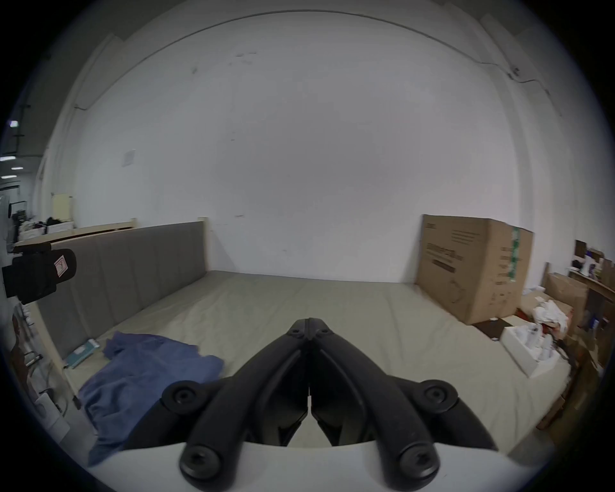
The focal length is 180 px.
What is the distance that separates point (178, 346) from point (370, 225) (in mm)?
1163

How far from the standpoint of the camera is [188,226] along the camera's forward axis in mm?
954

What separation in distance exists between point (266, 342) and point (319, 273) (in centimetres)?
70.4

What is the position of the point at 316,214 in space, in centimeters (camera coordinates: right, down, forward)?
(5.6, -19.9, 113.3)

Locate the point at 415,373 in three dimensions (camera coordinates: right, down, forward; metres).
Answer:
(0.314, 0.370, 0.382)

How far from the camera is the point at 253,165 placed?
3.603 ft

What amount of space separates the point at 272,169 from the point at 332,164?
38.9 cm

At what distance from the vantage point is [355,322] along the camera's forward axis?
0.684 m

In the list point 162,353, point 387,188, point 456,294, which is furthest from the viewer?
point 387,188

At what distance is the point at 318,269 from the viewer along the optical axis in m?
1.192

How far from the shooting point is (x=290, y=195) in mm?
1122

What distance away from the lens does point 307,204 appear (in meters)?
1.126

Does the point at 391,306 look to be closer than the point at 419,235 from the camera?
Yes

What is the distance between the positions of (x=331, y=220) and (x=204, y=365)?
3.288 ft

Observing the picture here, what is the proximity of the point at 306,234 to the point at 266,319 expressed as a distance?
2.051ft

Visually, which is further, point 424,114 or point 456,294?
point 424,114

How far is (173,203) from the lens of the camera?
117.7 cm

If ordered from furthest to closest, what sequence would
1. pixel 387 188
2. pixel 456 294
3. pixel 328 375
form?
pixel 387 188, pixel 456 294, pixel 328 375

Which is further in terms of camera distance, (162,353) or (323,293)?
(323,293)

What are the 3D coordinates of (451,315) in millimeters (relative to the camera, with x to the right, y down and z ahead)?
(723, 344, 684)

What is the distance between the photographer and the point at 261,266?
1.213m

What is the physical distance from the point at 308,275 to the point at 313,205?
0.455m

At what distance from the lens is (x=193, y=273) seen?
100.1 centimetres
